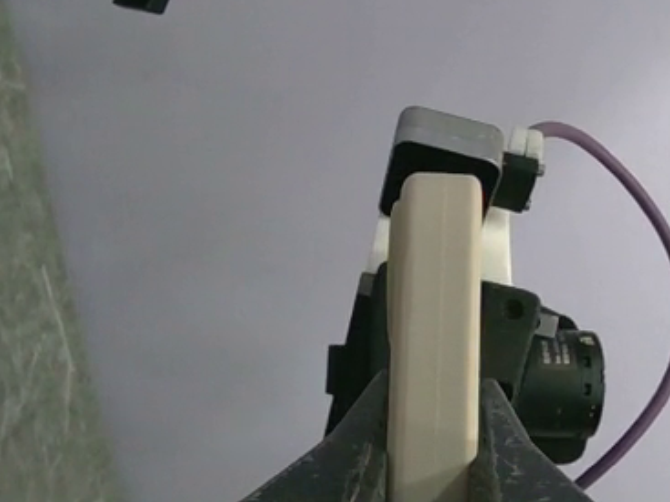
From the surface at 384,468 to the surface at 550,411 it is 0.270 m.
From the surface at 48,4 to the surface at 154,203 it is 0.224 m.
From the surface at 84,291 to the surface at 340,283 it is 0.257 m.
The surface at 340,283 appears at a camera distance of 0.821 m.
